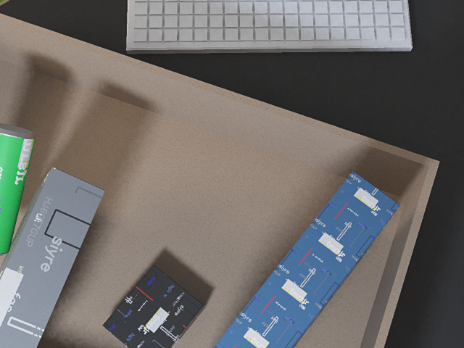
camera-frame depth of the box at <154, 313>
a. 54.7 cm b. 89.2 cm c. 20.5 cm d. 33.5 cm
b
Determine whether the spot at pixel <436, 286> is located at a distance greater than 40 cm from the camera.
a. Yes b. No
a
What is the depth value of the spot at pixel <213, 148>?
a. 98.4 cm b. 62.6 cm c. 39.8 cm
a
